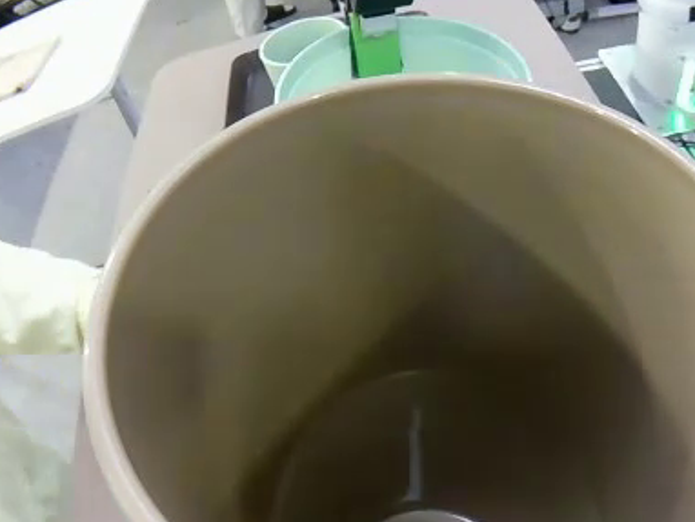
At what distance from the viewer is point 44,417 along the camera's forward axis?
1.78 metres

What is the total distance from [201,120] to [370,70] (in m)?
0.60

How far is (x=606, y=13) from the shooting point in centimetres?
240.8

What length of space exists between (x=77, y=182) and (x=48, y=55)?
134.0 cm

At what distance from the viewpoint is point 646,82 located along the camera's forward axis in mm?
890

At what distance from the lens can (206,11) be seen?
130.99 inches

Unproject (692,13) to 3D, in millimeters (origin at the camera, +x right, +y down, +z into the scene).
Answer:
(464, -342, 771)

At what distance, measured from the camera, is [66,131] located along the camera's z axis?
2827 millimetres

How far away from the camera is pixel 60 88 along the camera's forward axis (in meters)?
1.15

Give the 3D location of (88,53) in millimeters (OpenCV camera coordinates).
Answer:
(-523, -410, 1209)

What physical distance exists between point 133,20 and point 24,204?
1.58 m

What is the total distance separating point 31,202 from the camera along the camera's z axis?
251.3cm

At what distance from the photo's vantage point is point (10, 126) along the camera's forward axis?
111.0cm

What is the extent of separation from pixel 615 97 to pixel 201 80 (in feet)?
2.05

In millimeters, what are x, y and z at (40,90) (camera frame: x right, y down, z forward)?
(-602, -329, 1166)

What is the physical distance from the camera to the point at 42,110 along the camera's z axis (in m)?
1.11
